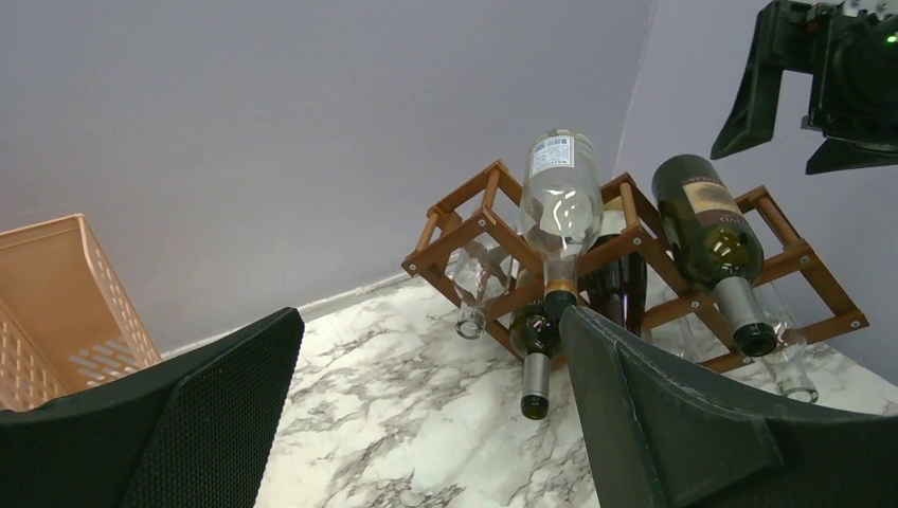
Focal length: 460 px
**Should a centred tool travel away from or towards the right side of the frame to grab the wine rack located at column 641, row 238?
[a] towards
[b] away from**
a

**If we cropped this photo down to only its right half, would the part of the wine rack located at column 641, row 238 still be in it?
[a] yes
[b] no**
a

